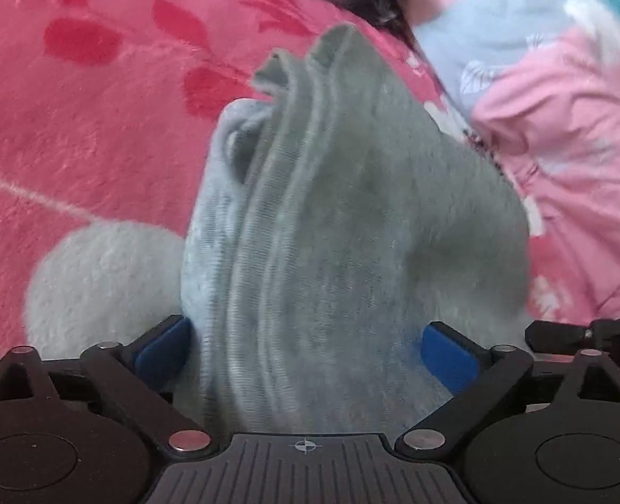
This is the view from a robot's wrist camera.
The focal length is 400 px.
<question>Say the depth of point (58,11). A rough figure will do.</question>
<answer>15 cm.</answer>
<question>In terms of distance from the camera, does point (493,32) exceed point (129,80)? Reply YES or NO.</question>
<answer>YES.</answer>
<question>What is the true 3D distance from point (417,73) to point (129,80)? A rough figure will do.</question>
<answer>37 cm.</answer>
